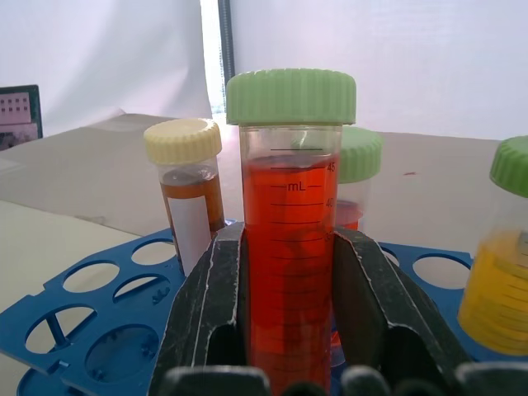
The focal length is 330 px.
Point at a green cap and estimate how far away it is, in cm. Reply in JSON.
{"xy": [279, 95], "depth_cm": 7.1}
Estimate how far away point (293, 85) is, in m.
0.071
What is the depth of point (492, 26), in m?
0.610
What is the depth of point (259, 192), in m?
0.081
